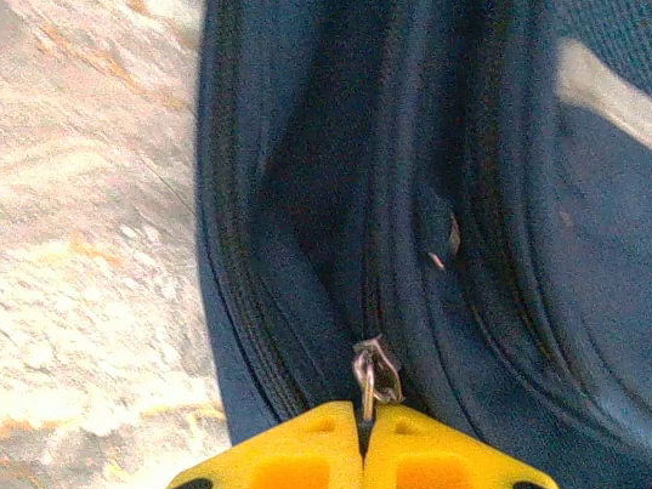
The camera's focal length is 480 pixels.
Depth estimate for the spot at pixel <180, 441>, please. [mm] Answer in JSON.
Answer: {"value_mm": 148}
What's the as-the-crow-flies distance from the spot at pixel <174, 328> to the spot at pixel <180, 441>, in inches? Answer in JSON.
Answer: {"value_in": 1.4}
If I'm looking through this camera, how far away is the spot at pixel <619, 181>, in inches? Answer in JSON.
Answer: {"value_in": 6.3}
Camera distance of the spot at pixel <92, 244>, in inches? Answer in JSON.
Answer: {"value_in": 5.3}
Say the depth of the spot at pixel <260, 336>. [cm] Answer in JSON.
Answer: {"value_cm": 12.1}
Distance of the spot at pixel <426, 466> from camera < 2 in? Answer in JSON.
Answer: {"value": false}
